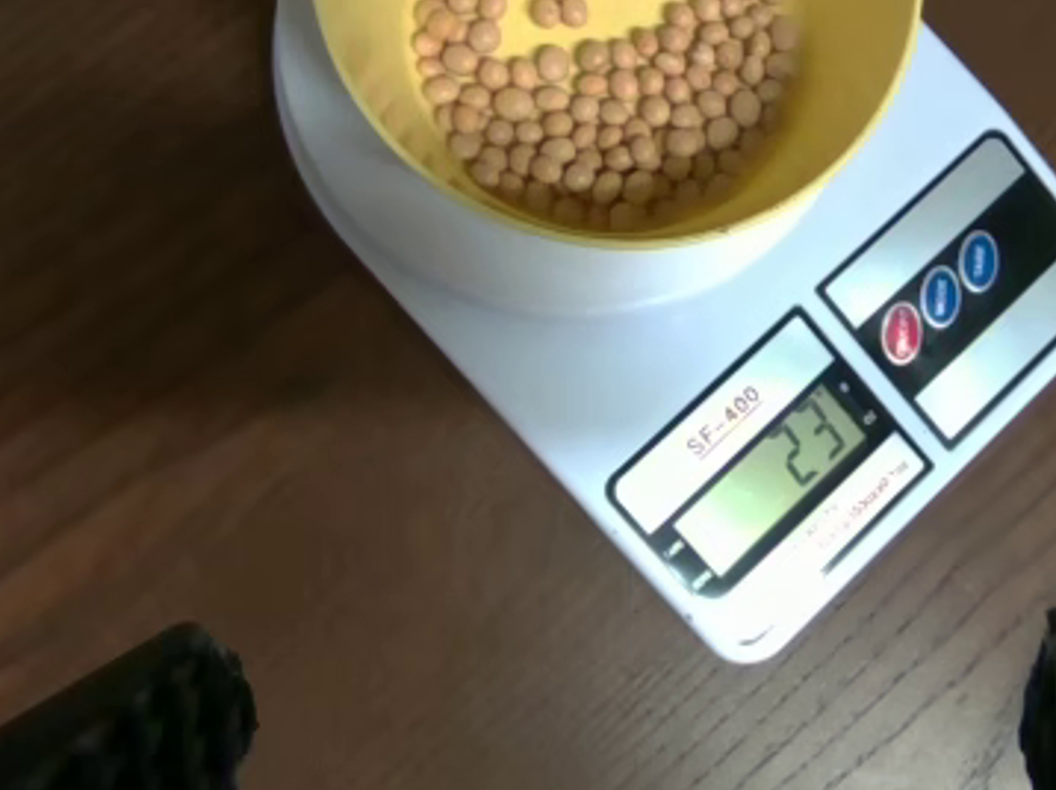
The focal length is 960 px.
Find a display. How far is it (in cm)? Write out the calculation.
Position in the image: (815, 440)
Endpoints: (696, 549), (844, 410)
Apparent size = sqrt((844 - 696)^2 + (549 - 410)^2) = 203 px
True size: about 5.2 cm
Distance = focal length * true size / apparent size = 960 * 5.2 / 203 = 24.6 cm
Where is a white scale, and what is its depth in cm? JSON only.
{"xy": [756, 414], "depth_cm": 24.1}
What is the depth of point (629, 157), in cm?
22.2
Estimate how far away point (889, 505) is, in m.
0.246
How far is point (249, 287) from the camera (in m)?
0.252
